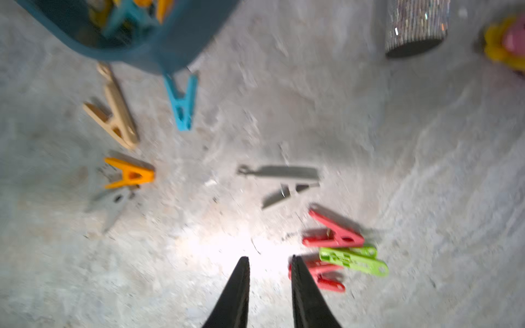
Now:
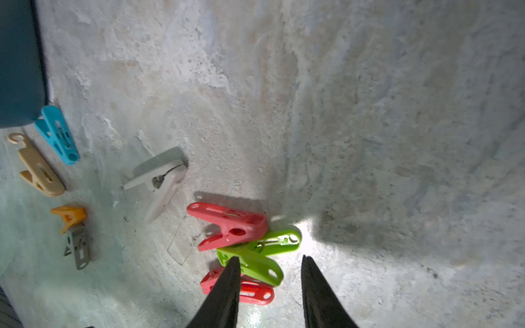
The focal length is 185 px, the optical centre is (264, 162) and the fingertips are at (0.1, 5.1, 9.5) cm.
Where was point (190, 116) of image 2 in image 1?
[337, 154]
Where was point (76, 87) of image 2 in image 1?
[235, 80]
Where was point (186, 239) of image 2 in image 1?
[280, 233]
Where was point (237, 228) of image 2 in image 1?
[348, 237]
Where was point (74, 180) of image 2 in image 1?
[161, 142]
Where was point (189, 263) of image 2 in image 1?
[270, 253]
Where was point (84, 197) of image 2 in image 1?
[165, 162]
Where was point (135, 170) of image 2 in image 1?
[260, 167]
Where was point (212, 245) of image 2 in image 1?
[321, 243]
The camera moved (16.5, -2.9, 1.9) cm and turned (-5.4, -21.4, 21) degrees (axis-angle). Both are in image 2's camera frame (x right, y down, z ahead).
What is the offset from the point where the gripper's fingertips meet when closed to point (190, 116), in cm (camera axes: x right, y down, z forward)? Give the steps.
Same point in image 1: (337, 154)
Lens distortion: small
With the camera's turn undone = (337, 154) rotated by (5.4, 21.4, -21) degrees = (422, 84)
Shift in x = 422 - 190 = 232 px
Pixels from centre = 422 - 264 = 158 px
Depth = (focal length * move right - pixels from centre * move ahead) / shift = (185 * 16.5 - 158 * 1.9) / 232 = (3052.5 - 300.2) / 232 = 2752.3 / 232 = 11.9 cm
Right of the camera ~ -4.8 cm
Down from the camera ~ -2.8 cm
From the fingertips = (right, down, depth) - fingertips = (-4.8, -2.8, 11.9) - (0.1, 5.1, 9.5) = (-4.9, -7.9, 2.4) cm
Would the fingertips close on that exact spot? no
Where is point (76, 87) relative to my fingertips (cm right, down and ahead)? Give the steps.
Same point in image 1: (235, 80)
Lens distortion: small
With the camera's turn undone = (235, 80) rotated by (5.4, 21.4, -21) degrees = (272, 64)
Shift in x = 272 - 76 = 196 px
Pixels from centre = 272 - 264 = 8 px
Depth = (focal length * move right - pixels from centre * move ahead) / shift = (185 * 16.5 - 8 * 1.9) / 196 = (3052.5 - 15.2) / 196 = 3037.3 / 196 = 15.5 cm
Right of the camera ~ -15.9 cm
Down from the camera ~ -5.8 cm
From the fingertips = (right, down, depth) - fingertips = (-15.9, -5.8, 15.5) - (0.1, 5.1, 9.5) = (-16.0, -10.9, 6.0) cm
Would the fingertips close on that exact spot? no
